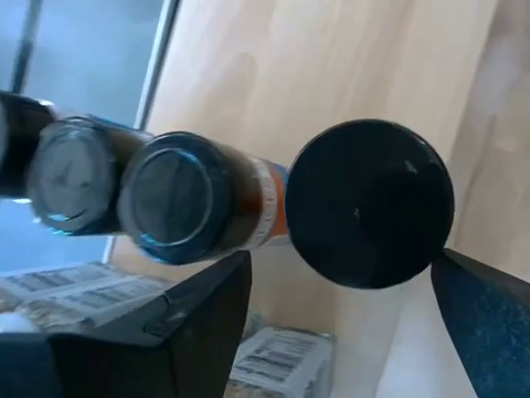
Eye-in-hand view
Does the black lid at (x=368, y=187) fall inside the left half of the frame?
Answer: no
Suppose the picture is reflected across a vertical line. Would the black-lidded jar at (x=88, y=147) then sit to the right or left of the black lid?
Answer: right
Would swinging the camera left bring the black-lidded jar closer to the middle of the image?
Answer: yes
